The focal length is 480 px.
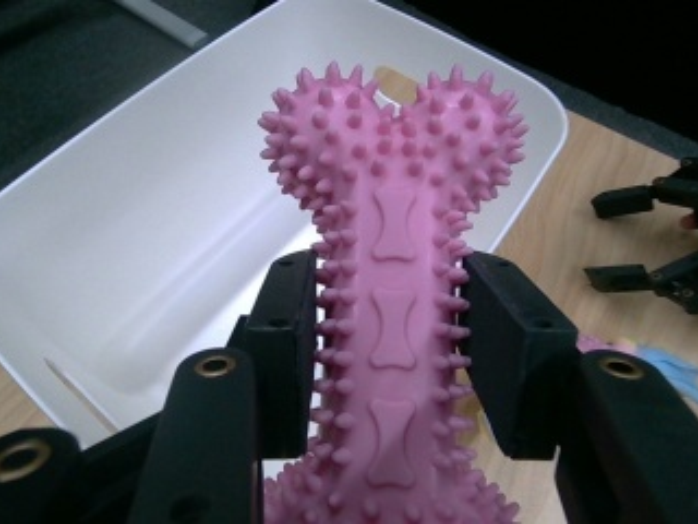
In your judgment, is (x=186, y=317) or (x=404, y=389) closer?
(x=404, y=389)

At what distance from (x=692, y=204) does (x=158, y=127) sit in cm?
35.7

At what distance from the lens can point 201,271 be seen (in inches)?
13.40

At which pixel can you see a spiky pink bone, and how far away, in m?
(387, 219), 0.082 m

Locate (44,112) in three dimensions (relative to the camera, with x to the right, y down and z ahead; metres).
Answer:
(-0.845, -0.415, 1.294)

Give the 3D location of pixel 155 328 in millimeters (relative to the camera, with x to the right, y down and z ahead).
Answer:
(-131, 45, 318)

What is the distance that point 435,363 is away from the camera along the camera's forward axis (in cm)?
7.6

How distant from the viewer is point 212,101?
0.275 meters

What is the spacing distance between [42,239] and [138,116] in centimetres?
7.7

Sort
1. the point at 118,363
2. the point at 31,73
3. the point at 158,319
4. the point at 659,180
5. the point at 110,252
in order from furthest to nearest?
the point at 31,73 > the point at 659,180 > the point at 158,319 > the point at 118,363 > the point at 110,252

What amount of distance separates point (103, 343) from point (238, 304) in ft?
0.291

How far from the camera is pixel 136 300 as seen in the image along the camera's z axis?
1.008ft

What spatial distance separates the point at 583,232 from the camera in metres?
0.382

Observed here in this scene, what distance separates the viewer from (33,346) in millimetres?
216

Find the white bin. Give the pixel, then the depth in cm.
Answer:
[97, 252], 26.2 cm

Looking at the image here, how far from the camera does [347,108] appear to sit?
0.090m

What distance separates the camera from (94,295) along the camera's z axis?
27.3cm

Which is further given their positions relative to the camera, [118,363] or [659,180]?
[659,180]

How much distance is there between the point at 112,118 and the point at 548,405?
0.232m
